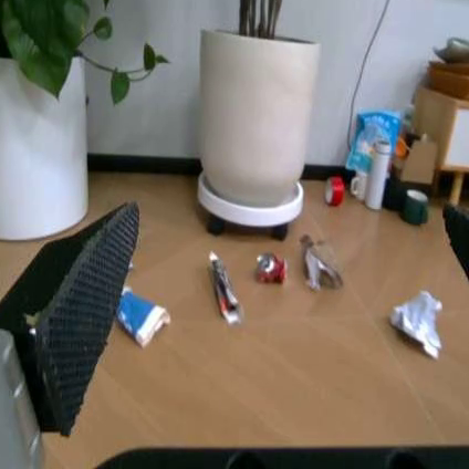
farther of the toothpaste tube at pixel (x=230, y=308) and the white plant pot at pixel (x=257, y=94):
The white plant pot.
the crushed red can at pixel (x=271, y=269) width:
84mm.
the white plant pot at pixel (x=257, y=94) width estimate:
353mm.
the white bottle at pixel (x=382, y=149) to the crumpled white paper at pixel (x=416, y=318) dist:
722mm.
